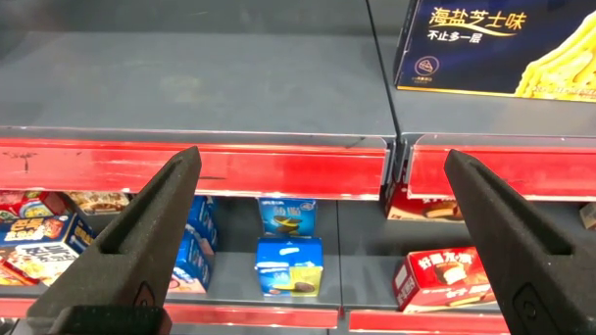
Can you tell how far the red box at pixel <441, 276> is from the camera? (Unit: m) 0.469 m
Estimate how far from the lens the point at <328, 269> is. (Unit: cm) 59.3 cm
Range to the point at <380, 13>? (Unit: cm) 33.9 cm
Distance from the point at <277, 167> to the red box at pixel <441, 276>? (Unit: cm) 36.4 cm
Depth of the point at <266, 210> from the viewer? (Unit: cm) 57.3 cm
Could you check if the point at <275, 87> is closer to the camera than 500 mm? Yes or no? yes
